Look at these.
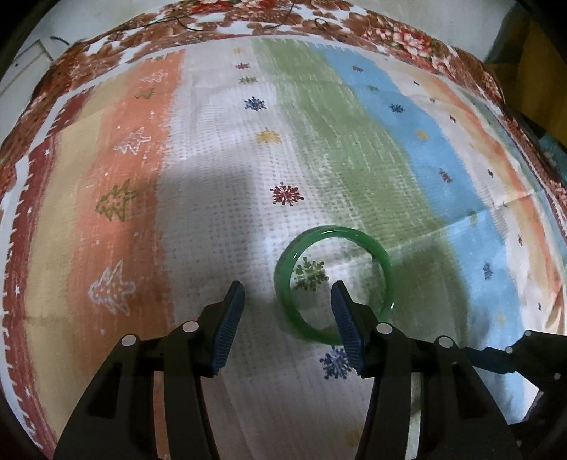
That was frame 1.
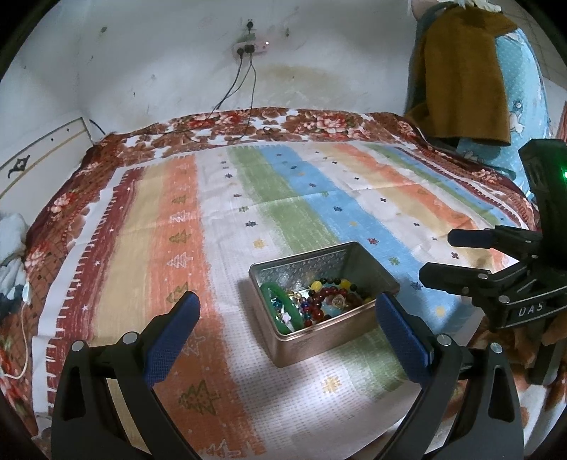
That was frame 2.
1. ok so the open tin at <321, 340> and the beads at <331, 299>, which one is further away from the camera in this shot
The beads.
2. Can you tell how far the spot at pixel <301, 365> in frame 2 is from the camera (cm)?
Approximately 20 cm.
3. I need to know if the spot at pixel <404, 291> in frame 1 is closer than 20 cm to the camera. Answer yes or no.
Yes.
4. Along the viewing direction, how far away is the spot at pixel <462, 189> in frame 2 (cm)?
Approximately 65 cm.
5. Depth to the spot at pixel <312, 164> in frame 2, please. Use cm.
Approximately 65 cm.
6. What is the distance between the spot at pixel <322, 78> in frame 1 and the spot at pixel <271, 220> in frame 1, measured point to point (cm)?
Approximately 23 cm.
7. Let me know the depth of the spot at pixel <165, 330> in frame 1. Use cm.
Approximately 10 cm.
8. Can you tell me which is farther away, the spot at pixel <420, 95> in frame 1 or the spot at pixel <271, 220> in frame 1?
The spot at pixel <420, 95> in frame 1.
